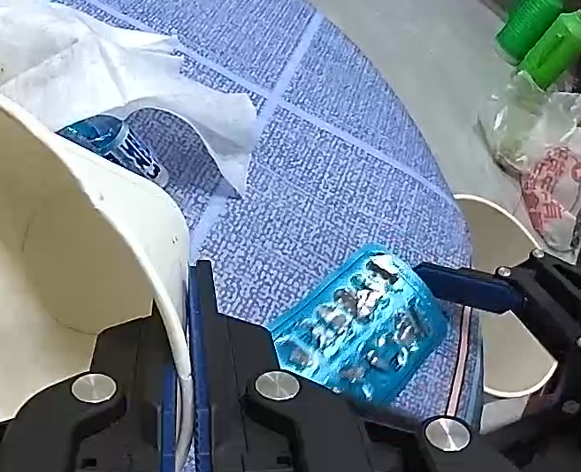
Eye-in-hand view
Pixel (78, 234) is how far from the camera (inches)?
4.6

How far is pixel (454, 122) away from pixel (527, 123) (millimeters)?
235

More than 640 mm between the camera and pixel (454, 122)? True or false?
True

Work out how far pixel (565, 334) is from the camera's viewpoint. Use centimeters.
21.7

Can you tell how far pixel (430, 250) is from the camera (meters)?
0.314

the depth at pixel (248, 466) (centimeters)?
7.1

